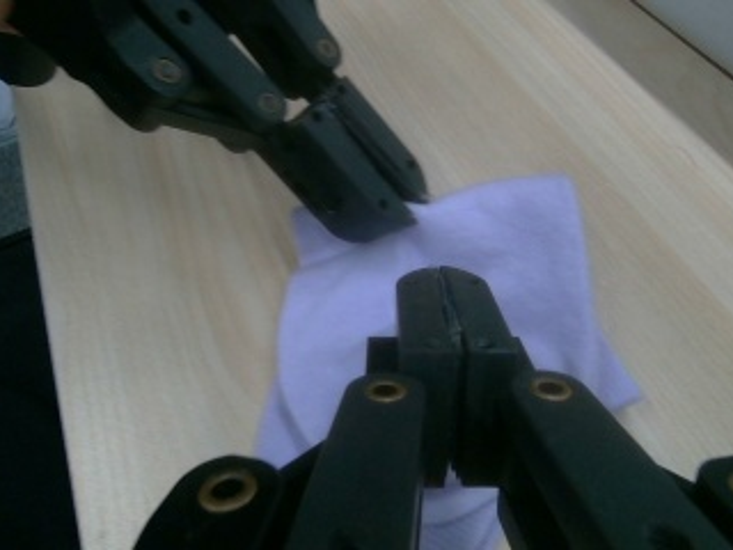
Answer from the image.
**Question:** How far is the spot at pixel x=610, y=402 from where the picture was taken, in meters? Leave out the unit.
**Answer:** 0.132

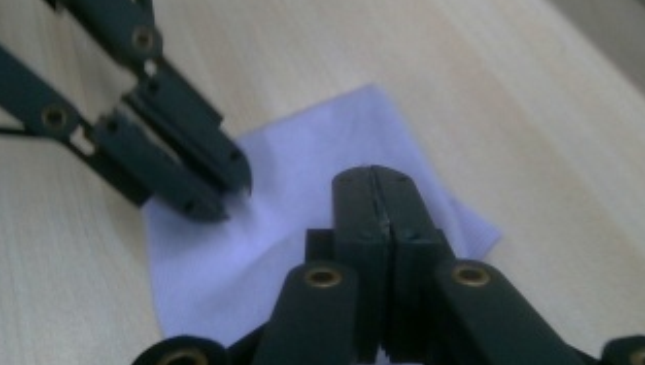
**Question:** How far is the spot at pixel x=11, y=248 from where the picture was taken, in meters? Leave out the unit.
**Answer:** 0.143

